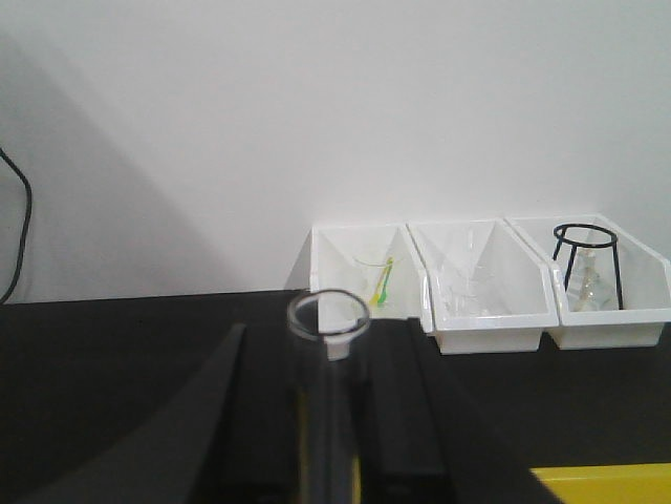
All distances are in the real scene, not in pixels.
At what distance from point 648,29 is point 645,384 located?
0.503 m

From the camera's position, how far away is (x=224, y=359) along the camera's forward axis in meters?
0.099

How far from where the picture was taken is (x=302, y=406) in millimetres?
93

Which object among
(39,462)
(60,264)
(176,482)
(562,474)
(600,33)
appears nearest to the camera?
(176,482)

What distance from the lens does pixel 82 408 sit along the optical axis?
64.5 centimetres

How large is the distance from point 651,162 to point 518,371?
1.413ft

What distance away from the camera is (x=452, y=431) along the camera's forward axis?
8.0 centimetres

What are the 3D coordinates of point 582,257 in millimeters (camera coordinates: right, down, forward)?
(365, 39, 739)

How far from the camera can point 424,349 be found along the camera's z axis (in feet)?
0.337

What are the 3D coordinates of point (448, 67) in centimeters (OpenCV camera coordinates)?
(18.4, -24.1, 77.3)

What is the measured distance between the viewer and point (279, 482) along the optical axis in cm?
7.0

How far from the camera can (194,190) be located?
834 mm

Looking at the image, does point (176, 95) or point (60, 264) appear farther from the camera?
point (60, 264)

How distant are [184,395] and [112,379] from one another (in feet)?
2.238

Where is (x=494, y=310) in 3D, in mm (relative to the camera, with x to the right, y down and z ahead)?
(260, 123, 797)

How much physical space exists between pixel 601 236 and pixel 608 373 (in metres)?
0.200

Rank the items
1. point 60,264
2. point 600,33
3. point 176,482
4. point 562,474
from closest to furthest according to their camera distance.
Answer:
1. point 176,482
2. point 562,474
3. point 600,33
4. point 60,264

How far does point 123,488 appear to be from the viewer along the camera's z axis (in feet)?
0.201

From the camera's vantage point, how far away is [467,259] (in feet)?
2.873

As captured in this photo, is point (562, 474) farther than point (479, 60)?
No

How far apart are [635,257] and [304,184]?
494 mm

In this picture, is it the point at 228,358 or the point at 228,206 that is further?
the point at 228,206

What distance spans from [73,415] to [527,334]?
58.2cm
